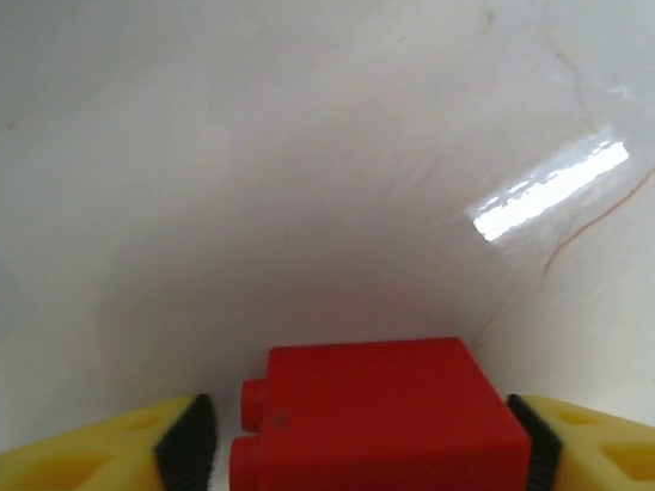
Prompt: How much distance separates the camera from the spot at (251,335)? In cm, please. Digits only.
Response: 9.1

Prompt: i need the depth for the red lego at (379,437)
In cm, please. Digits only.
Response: 6.6

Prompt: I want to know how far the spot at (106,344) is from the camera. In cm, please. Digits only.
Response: 8.9

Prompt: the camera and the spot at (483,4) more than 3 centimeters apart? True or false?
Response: True.

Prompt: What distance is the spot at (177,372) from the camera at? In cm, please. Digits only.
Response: 9.2

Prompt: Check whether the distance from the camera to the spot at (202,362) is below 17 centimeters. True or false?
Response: True.

